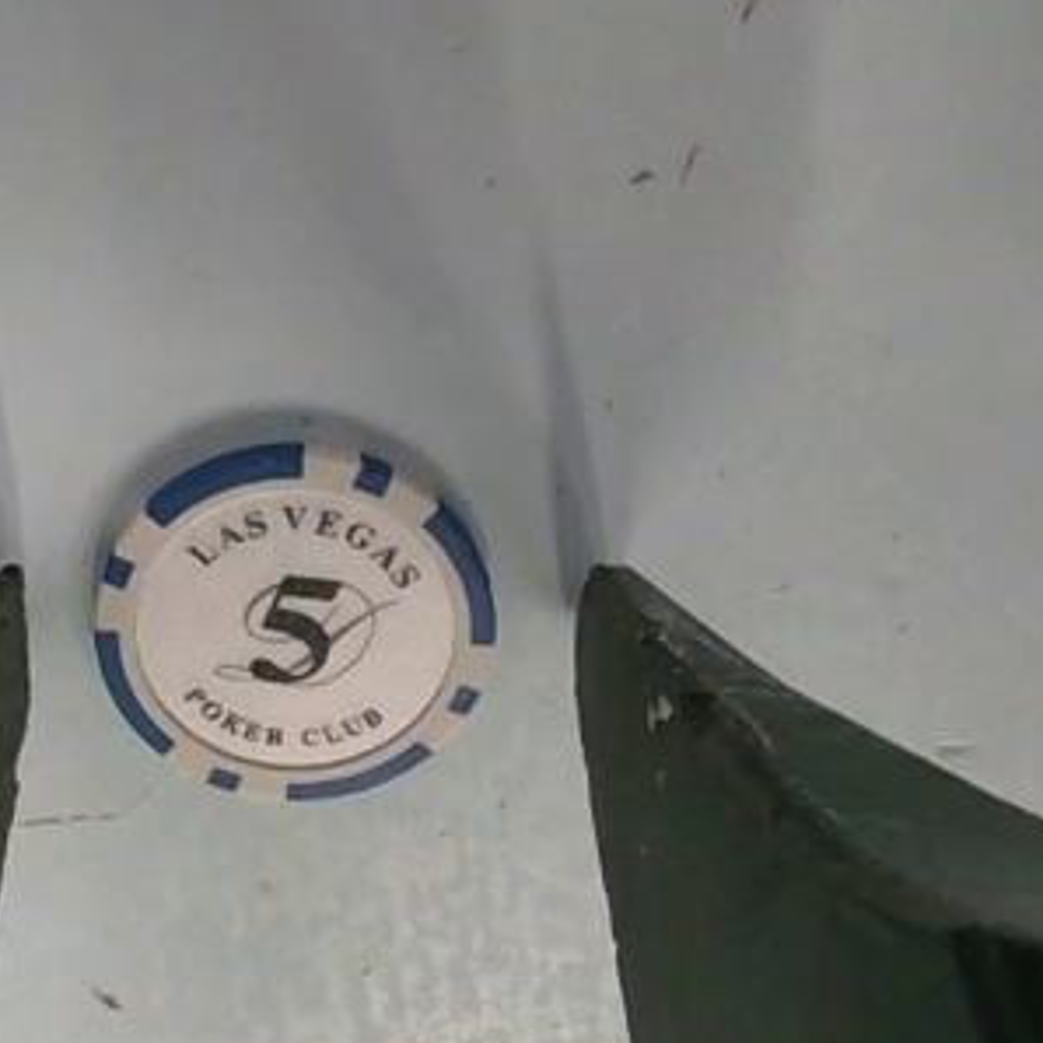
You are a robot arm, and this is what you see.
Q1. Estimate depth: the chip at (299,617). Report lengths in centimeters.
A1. 15.0

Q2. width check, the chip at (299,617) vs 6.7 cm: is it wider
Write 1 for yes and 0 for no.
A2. 0

